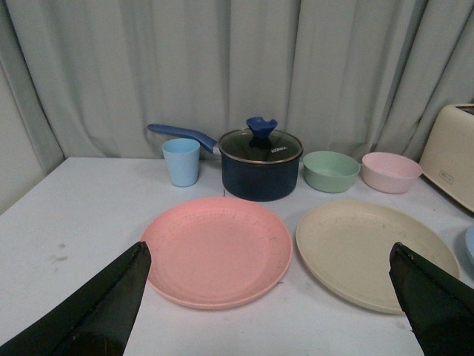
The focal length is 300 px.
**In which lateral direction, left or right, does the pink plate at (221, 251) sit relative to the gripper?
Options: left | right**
left

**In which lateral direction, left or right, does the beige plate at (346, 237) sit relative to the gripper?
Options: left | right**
right

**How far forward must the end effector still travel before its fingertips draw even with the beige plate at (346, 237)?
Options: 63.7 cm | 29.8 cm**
29.8 cm

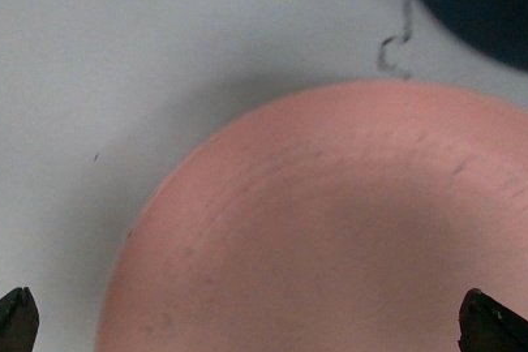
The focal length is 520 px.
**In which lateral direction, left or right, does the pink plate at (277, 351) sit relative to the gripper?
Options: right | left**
right

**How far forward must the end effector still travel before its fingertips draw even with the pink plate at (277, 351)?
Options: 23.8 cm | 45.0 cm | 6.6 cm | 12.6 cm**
6.6 cm

